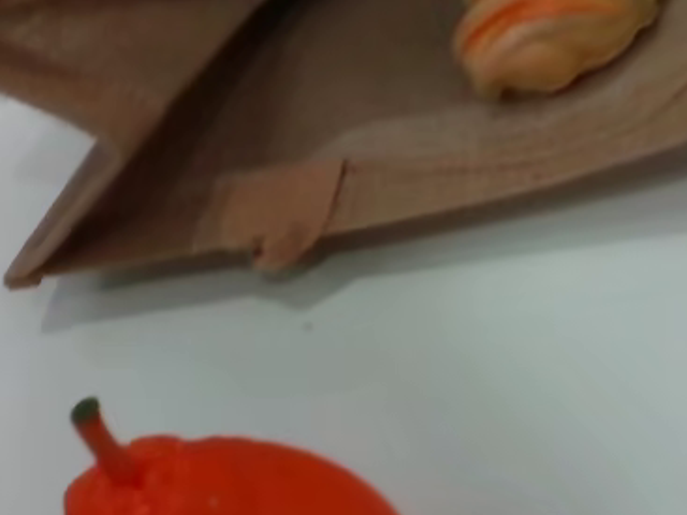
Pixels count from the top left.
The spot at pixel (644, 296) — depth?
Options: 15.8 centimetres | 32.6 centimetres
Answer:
32.6 centimetres
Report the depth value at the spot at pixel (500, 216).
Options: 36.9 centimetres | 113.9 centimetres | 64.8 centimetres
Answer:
36.9 centimetres
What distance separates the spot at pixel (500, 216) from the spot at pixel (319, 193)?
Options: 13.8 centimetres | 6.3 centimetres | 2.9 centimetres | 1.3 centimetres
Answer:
6.3 centimetres
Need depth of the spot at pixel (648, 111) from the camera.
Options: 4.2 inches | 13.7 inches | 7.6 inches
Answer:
13.7 inches
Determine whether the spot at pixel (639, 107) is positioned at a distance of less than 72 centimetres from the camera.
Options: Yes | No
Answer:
Yes
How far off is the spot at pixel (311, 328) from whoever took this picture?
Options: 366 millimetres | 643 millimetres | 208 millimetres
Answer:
366 millimetres
